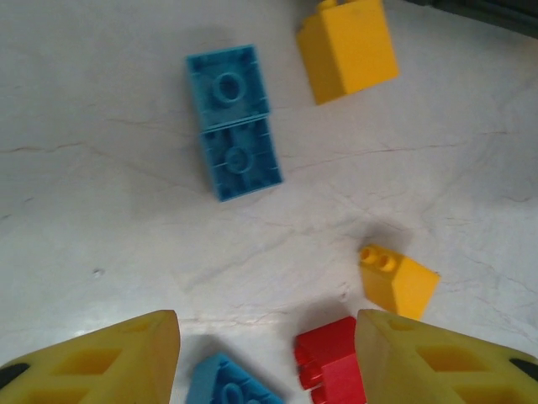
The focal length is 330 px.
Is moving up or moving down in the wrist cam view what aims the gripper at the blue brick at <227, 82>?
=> Up
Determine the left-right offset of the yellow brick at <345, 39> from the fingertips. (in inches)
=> Right 1.4 inches
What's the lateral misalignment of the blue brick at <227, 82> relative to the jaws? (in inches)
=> Left 0.7 inches
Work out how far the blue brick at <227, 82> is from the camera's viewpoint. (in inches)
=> About 5.9 inches
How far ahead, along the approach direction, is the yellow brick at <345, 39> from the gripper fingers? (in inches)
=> About 3.9 inches
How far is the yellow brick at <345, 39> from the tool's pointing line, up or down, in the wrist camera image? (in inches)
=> Up 2.9 inches
